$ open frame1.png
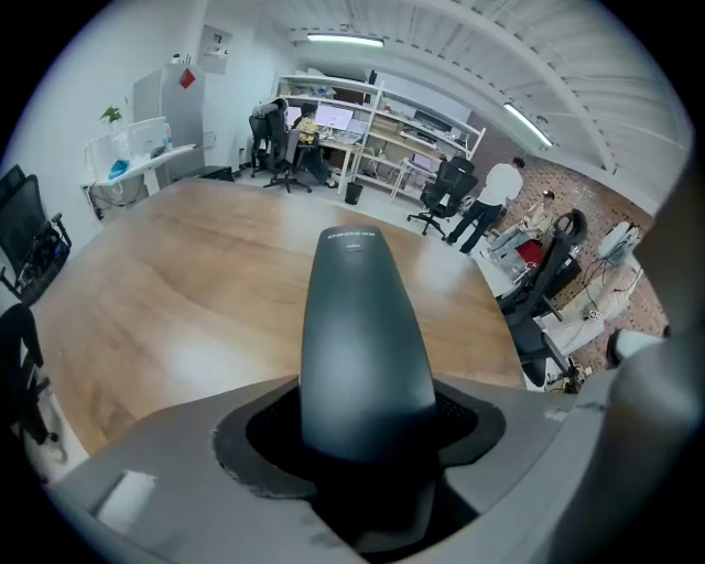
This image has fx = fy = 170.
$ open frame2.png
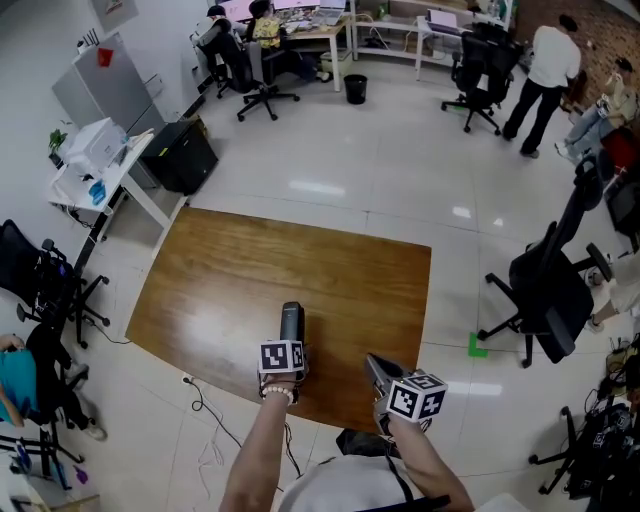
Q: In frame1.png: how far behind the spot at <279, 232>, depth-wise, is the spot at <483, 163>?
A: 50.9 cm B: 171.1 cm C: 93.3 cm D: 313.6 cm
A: D
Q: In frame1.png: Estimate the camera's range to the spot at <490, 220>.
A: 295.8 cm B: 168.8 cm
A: B
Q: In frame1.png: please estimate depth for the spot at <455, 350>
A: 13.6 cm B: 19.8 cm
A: B
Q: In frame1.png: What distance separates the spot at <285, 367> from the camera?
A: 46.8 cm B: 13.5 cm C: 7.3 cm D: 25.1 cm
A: B
